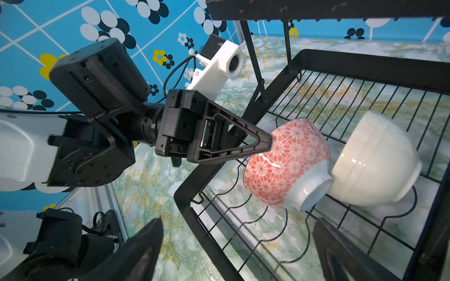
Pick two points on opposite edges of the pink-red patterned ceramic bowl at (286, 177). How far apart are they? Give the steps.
Physical span ~ 10.0 cm
Edges: (264, 203), (321, 135)
Span in pixels = sqrt((321 - 264)**2 + (203 - 135)**2) = 89 px
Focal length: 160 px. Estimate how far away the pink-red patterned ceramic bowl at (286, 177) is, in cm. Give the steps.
Depth = focal length * physical span / span in pixels = 160 * 10.0 / 89 = 18.0 cm
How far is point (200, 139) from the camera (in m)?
0.172
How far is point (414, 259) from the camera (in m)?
0.170
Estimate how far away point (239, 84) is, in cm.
49.2
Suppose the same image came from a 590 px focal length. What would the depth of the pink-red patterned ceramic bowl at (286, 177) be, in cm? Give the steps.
Depth = focal length * physical span / span in pixels = 590 * 10.0 / 89 = 66.3 cm
